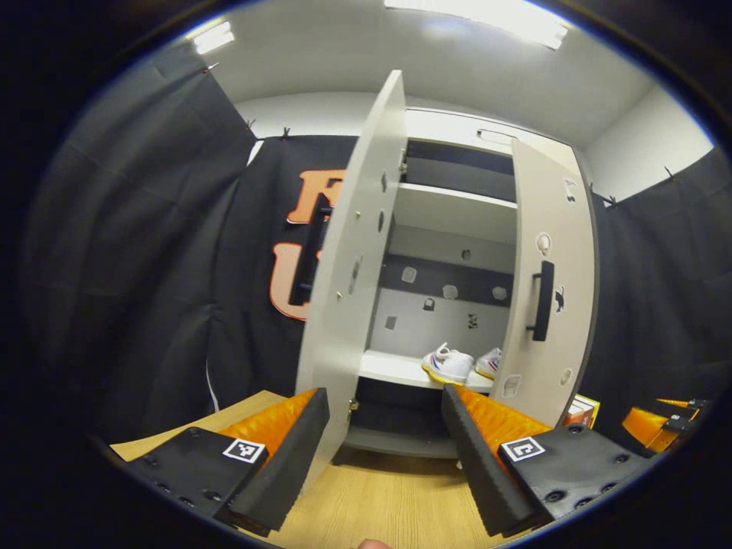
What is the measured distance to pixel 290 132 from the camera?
1.150 meters

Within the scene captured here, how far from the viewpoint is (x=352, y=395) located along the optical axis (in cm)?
41.4

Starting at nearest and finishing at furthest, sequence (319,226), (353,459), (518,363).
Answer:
(319,226), (518,363), (353,459)

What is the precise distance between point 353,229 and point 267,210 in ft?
3.073

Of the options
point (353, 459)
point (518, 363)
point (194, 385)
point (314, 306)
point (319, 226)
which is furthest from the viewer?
point (194, 385)

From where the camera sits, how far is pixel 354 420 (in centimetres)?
55.0

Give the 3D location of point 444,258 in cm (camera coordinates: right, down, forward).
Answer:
(24.5, -5.9, 73.0)

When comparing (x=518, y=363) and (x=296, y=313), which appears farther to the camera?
(x=296, y=313)

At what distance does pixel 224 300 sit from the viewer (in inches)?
35.81

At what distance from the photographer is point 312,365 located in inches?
7.90

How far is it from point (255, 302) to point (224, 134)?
2.972 feet

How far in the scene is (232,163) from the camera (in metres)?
0.943

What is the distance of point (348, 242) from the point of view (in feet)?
0.813

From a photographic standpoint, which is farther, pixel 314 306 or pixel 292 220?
pixel 292 220

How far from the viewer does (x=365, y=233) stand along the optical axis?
31.3 centimetres

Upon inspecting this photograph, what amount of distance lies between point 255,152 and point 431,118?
38.92 inches

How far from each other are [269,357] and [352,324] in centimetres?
80.4

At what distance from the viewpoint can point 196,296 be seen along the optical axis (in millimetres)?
802

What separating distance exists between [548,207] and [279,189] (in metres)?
1.070

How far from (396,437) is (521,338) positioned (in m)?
0.409

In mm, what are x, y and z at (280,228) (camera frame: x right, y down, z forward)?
(-376, -230, 1011)

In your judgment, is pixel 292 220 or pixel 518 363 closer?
pixel 518 363

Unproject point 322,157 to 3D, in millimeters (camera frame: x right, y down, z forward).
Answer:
(-220, -647, 1054)
